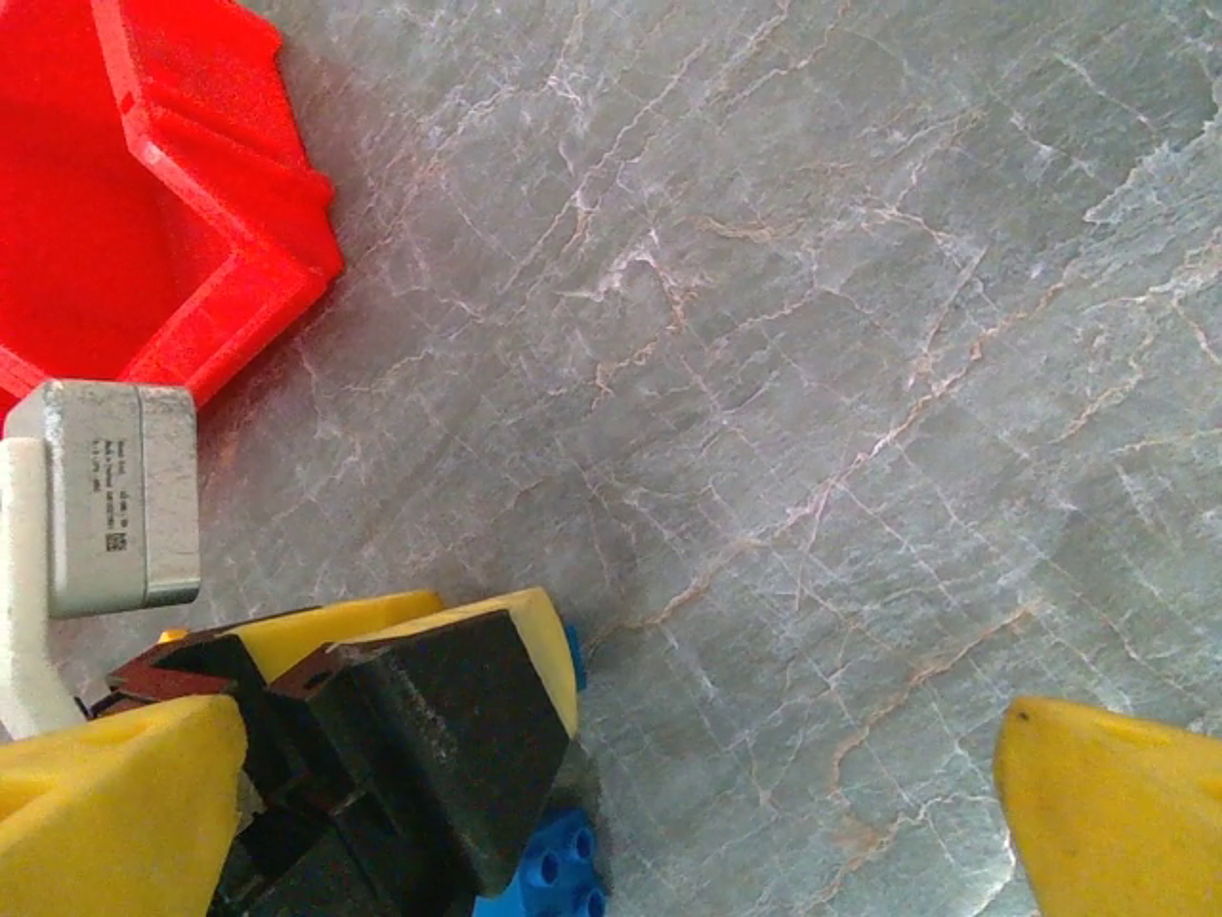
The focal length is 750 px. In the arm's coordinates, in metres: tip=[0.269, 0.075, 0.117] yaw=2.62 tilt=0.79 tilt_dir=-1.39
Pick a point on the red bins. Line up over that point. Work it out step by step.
Red bins: pixel (172, 249)
Spot straight below the gripper: (856, 642)
Error right in the image ≈ -0.311 m
Error up in the image ≈ 0.162 m
Image right, in the arm's axes = (cos(yaw), sin(yaw)) = (cos(2.62), sin(2.62)) = (-0.867, 0.498)
Image up, in the arm's axes = (-sin(yaw), cos(yaw)) = (-0.498, -0.867)
Move = error right × image right + error up × image up = -0.311 × (-0.867, 0.498) + 0.162 × (-0.498, -0.867) = (0.189, -0.295) m
Target = tip + move = (0.269, 0.075) + (0.189, -0.295) = (0.458, -0.220) m
Distance to move = √(0.189² + (-0.295)²) = 0.350 m
Lined up already (within 0.02 m)? 0.350 ≥ 0.02, so no
